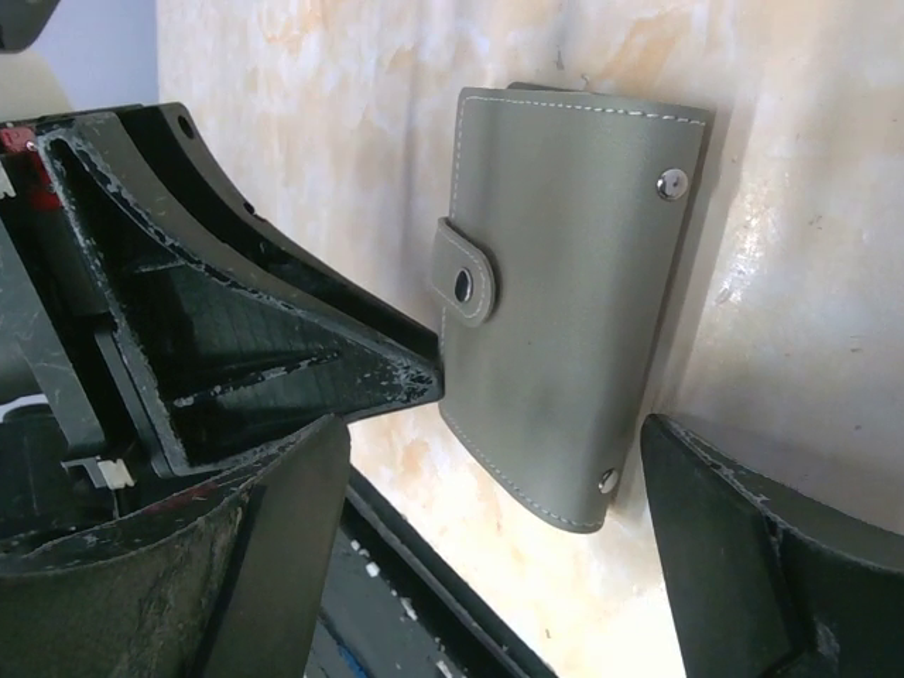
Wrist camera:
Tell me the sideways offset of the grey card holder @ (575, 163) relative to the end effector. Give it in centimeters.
right: 1.8 cm

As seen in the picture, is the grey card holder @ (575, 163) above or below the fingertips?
above

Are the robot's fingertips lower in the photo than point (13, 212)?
yes

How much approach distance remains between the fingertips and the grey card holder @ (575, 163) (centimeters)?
approximately 3.8 cm

